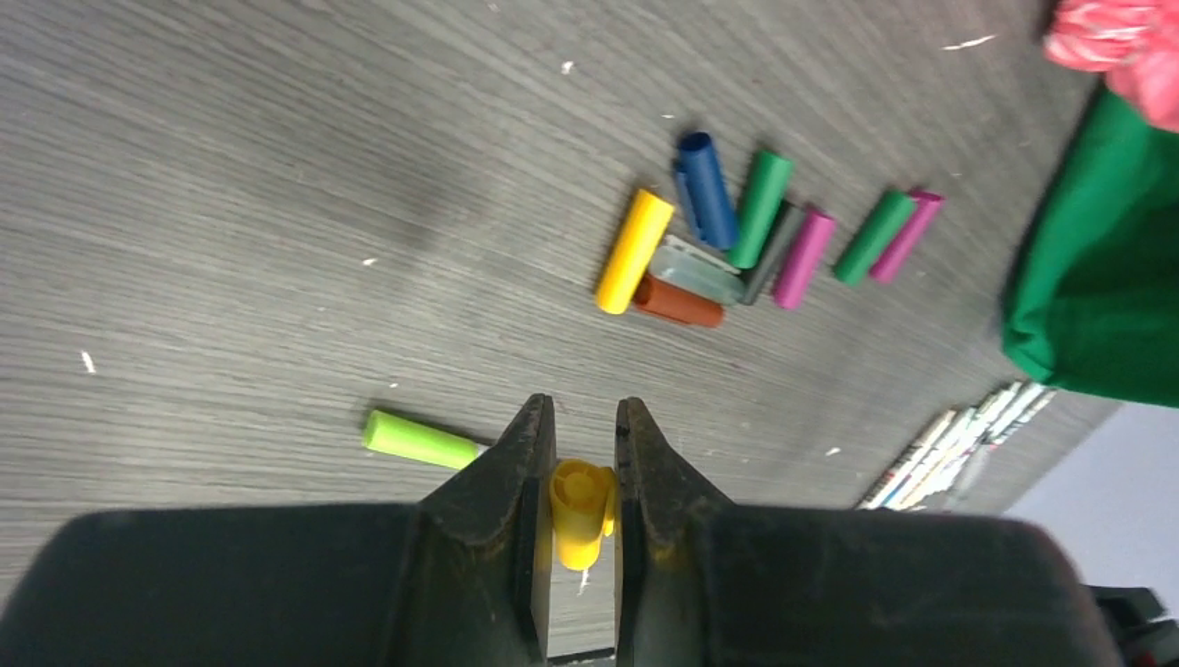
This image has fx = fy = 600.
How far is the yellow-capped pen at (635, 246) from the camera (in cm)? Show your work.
True span ≈ 4.0 cm
Edges: (608, 311), (657, 198)
Span in pixels = √((657 - 608)² + (311 - 198)²) = 123 px
Depth = focal length · true span / span in pixels = 600 · 4.0 / 123 = 19.5 cm
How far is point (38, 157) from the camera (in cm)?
11.7
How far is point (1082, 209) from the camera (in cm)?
29.3
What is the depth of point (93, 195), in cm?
12.4
